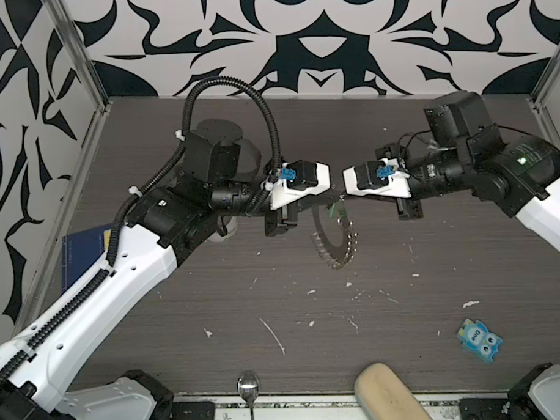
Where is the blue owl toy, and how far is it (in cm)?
(475, 335), 83.3 cm
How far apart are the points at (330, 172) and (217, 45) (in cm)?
68.1
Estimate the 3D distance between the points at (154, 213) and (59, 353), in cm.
16.2
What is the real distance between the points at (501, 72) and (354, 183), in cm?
84.8
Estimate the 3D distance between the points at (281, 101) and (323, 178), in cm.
69.0
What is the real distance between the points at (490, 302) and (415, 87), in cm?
59.1
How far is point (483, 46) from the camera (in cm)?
112.0
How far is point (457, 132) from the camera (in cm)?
55.3
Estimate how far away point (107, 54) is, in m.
1.16
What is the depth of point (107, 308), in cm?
44.9
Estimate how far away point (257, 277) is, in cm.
91.9
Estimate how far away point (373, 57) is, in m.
1.19
